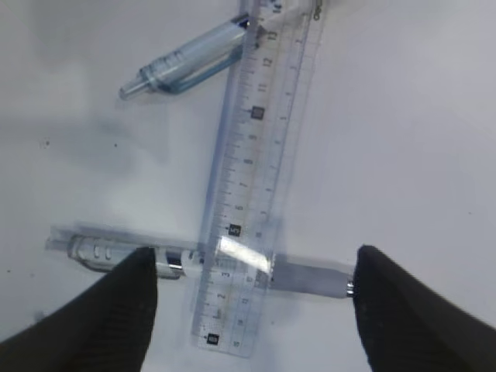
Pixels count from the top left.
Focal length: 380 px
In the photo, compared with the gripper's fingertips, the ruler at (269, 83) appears higher.
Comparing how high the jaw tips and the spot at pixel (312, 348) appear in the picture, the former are higher.
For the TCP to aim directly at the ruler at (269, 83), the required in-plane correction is 0 inches right and 2 inches up.
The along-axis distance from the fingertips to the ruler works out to 2 inches.
